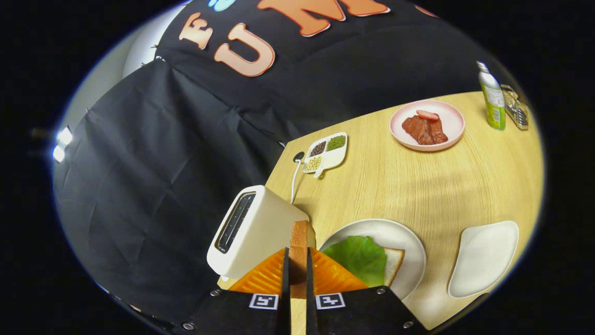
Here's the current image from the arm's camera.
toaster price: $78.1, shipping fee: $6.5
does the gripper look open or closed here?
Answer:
it looks closed or nearly closed, with its fingers close together in the middle.
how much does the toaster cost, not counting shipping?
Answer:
the toaster costs $78.1.
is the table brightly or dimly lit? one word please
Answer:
brightly
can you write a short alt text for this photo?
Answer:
a fisheye view of a wooden table with a toaster and plates of food, seen from just behind a gripper.
Which one is more in the foreground, the bread slice seen at x=394, y=262 or point x=183, y=244? Use a full sentence.
Answer:
Of the bread slice seen at x=394, y=262 and point x=183, y=244, the camera is closer to the bread slice seen at x=394, y=262.
Find the distance between the leafy greens seen at x=360, y=256 and the camera. Use a full sentence.
Answer:
From the viewpoint of this photo, the leafy greens seen at x=360, y=256 are 23.0 cm away.
